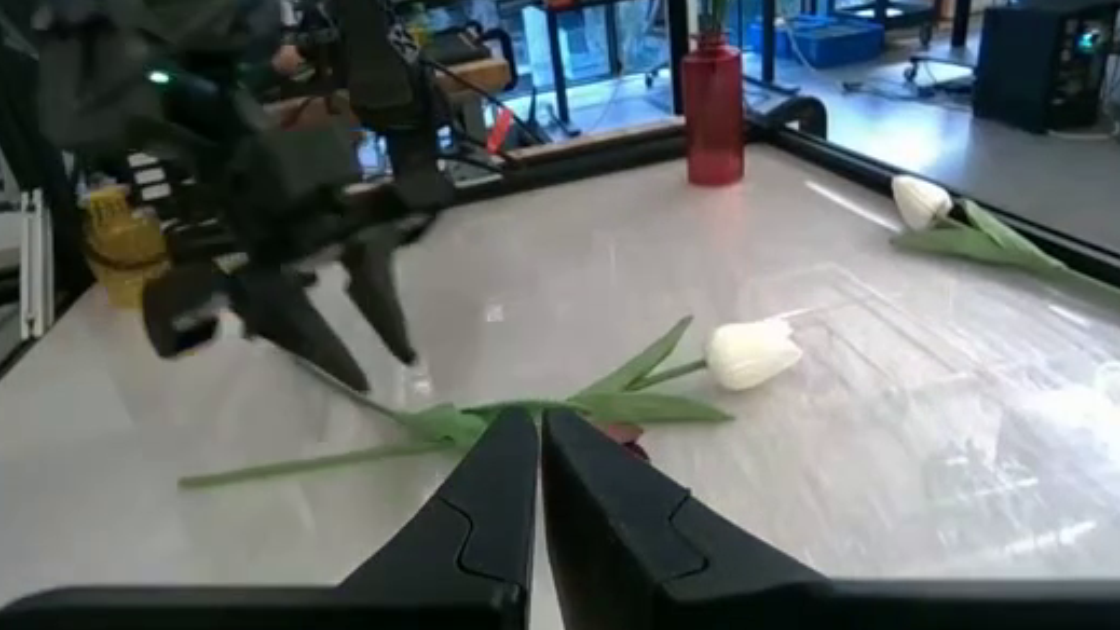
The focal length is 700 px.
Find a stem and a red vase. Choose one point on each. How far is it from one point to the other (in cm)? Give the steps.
Stem: at (695, 365), depth ≈ 38.5 cm
Red vase: at (711, 72), depth ≈ 61.0 cm
Gap across the image ≈ 25.7 cm
Depth gap = 61.0 - 38.5 = 22.5 cm
Total distance = √(gap across the image² + depth gap²) = √(25.7² + 22.5²) = 34.2 cm
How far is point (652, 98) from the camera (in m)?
3.953
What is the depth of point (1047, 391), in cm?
32.4
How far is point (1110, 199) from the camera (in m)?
2.321
